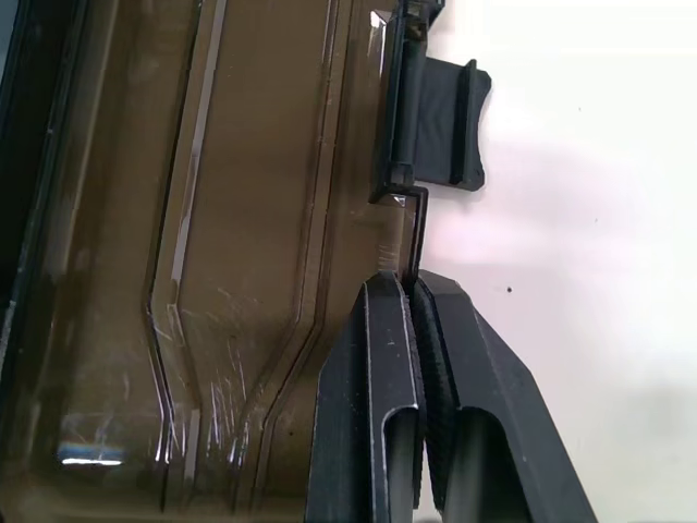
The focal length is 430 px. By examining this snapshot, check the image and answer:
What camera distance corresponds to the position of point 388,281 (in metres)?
0.093

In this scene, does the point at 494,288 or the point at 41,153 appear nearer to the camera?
the point at 41,153

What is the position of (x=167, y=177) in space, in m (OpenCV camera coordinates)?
(-0.042, -0.020, 0.102)

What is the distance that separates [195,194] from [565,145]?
107 mm

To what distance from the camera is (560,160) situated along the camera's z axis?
12.7cm

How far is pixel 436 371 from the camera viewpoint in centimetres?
6.7

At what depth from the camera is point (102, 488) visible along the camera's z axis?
90 mm

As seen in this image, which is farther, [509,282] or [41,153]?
[509,282]

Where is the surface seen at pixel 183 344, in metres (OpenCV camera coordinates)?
(-0.036, 0.019, 0.097)

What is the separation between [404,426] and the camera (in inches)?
2.37

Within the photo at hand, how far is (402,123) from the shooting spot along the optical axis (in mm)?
104

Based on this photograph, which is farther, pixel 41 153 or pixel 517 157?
pixel 517 157

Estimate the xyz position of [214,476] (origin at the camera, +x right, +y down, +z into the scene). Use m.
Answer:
(-0.028, 0.047, 0.093)

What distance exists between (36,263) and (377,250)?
7.6 centimetres

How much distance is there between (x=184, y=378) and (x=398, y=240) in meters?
0.059

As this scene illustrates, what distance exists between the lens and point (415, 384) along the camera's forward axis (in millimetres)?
63

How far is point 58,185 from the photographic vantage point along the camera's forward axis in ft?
0.311

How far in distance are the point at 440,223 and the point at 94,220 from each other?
87mm

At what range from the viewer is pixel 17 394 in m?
0.086

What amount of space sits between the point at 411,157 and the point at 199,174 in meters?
0.051

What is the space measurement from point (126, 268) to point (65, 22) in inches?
2.22
